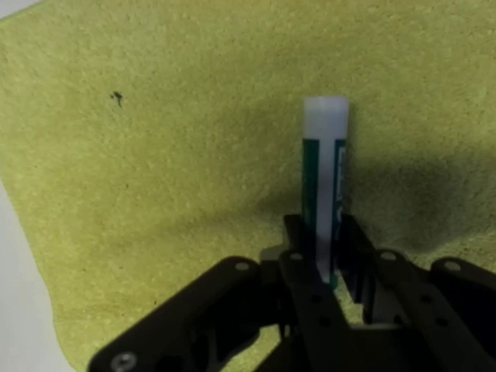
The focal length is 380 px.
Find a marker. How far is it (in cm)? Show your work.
Position in the image: (326, 109)
Endpoints: (301, 190), (341, 191)
Apparent size = √((341 − 301)² + (191 − 190)²) = 40 px
True size ≈ 1.6 cm
Distance = focal length × true size ÷ apparent size = 380 × 1.6 ÷ 40 = 15.2 cm
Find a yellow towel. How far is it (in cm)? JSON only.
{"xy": [150, 169], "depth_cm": 18.4}
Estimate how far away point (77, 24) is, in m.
0.179
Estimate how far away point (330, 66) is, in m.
0.162
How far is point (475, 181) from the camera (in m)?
0.158
